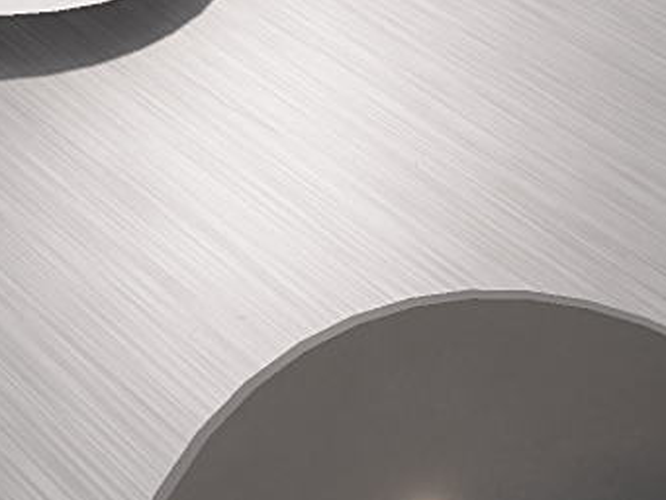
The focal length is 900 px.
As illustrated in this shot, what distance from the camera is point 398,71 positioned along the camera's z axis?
17.16 inches

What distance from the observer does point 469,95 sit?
431 millimetres

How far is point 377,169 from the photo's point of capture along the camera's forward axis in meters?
0.392

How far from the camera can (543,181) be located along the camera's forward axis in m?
0.399
